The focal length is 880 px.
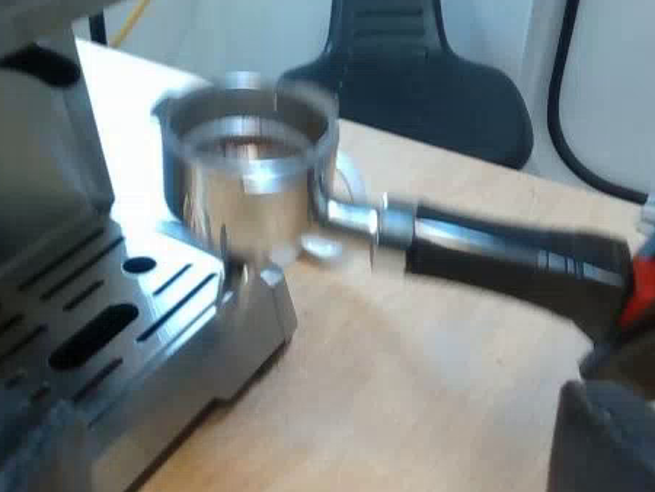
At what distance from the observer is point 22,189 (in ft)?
1.522

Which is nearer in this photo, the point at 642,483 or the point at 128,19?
the point at 642,483

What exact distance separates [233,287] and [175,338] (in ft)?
0.156

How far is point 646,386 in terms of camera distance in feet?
0.928

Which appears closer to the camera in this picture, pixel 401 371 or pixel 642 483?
pixel 642 483

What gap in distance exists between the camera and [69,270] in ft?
1.543

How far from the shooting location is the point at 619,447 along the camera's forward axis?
0.318 ft

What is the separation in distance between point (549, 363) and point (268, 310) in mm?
168

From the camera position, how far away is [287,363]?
503 millimetres

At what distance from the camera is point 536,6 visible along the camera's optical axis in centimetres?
139.8

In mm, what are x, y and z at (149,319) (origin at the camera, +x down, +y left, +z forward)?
(37, 90, 441)

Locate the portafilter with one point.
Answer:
[255, 165]

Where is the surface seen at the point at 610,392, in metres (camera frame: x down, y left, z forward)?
(0.018, -0.035, 0.110)

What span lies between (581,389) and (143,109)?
67.6 centimetres

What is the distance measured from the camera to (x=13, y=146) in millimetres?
449

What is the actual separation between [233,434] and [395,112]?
71.7 centimetres

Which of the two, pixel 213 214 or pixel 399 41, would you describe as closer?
pixel 213 214

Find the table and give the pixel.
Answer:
(430, 415)

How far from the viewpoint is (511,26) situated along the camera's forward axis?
1.434m
